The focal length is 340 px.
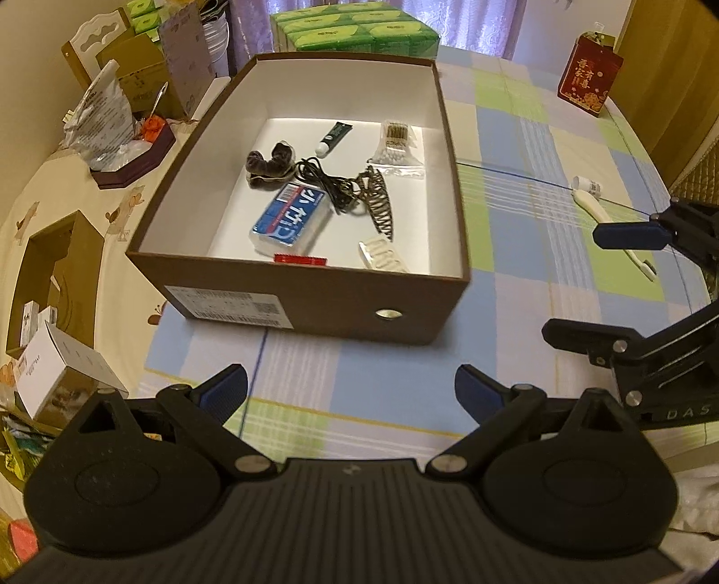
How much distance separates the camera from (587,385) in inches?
10.91

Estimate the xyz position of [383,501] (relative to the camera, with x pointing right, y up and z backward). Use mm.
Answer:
(5, -37, -49)

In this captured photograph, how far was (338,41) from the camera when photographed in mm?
437

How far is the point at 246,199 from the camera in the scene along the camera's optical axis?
387mm

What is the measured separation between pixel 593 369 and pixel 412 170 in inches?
12.84

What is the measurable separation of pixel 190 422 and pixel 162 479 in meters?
0.024

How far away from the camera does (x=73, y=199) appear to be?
802 millimetres

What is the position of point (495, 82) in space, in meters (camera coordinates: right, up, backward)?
(0.297, 0.423, -0.560)

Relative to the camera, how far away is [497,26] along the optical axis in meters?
1.134

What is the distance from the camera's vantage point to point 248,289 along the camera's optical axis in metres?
0.235

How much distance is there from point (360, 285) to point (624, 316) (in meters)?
0.350

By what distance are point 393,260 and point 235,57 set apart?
1765 mm

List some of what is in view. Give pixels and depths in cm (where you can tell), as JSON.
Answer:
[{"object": "blue-and-white tissue packet", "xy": [290, 220], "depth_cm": 33.3}, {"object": "small white bottle", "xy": [587, 184], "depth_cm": 39.4}, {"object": "dark scrunchie", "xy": [269, 163], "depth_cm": 37.2}, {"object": "coiled black cable", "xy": [324, 184]}, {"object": "red carton", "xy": [589, 74], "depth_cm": 46.4}, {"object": "white cap", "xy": [322, 150], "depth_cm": 41.7}]

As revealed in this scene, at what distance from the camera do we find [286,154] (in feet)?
1.242

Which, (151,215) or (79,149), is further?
(79,149)

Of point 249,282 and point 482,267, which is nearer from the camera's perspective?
point 249,282

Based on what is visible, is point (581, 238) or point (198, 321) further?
point (581, 238)

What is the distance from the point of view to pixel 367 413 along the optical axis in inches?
10.78
